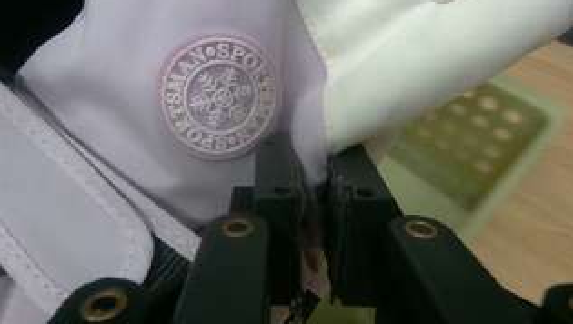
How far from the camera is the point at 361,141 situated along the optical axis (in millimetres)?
100

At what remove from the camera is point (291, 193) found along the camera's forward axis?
0.252 feet

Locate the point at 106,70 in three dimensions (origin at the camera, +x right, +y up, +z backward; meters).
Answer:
(-0.041, 0.021, -0.088)

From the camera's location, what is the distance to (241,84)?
3.58 inches

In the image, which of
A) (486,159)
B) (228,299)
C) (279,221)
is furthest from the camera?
(486,159)

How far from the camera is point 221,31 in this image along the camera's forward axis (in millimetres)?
86

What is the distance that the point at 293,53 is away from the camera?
3.73 inches

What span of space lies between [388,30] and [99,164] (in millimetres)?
75

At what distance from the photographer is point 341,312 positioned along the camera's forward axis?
24.1 cm

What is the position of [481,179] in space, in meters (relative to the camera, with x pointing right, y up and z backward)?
(0.133, -0.012, -0.277)

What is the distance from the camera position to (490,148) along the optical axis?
261mm

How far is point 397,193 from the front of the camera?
0.936 ft

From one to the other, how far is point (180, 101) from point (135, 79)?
0.037 ft

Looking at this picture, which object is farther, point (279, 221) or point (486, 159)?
point (486, 159)

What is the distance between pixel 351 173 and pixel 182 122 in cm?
4.1

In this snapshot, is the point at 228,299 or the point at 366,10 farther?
the point at 366,10

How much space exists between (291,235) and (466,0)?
0.067 metres

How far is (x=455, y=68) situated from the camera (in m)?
0.093

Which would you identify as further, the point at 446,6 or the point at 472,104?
the point at 472,104

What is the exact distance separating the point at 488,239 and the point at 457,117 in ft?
0.267

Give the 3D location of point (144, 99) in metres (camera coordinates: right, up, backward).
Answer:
(-0.033, 0.015, -0.090)

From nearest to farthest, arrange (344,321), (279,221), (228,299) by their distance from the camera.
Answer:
1. (228,299)
2. (279,221)
3. (344,321)

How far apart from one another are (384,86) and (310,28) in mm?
22
